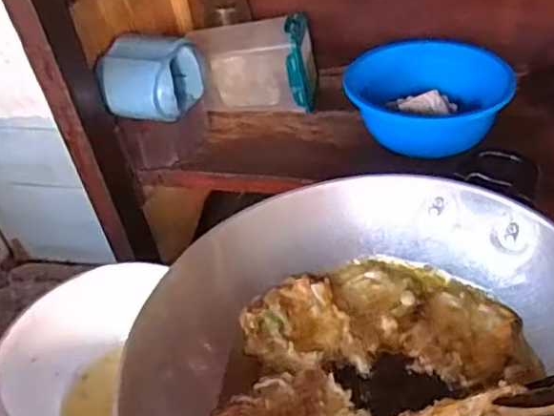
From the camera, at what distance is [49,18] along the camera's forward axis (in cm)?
69.2

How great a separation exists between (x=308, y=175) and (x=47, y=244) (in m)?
1.16

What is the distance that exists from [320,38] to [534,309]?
2.155ft

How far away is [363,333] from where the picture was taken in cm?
54.1

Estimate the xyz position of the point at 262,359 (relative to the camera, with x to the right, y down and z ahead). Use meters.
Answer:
(-0.011, 0.130, 0.542)

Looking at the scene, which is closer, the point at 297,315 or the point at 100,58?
the point at 297,315

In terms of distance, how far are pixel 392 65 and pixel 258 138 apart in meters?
0.22

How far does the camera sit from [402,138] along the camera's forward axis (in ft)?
2.68

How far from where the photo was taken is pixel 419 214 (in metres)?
0.60

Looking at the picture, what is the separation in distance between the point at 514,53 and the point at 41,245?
1388 millimetres

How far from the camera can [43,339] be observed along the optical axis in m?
0.72

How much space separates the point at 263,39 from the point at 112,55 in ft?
0.73

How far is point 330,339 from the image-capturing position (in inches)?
21.38

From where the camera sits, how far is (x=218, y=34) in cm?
94.3

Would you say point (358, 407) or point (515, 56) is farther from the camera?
point (515, 56)

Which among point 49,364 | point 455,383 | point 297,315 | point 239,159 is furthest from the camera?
point 239,159

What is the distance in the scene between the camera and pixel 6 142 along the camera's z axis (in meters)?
1.62

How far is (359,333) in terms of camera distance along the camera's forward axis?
1.777ft

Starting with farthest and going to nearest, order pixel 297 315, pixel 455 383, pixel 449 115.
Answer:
1. pixel 449 115
2. pixel 297 315
3. pixel 455 383

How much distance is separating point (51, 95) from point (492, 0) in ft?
2.10

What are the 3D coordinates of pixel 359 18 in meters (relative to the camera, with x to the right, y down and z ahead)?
(0.137, -0.310, 1.013)

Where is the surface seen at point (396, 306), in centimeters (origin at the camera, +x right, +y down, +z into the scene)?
(11.0, 9.1, 56.1)

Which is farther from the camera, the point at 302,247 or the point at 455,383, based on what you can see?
the point at 302,247
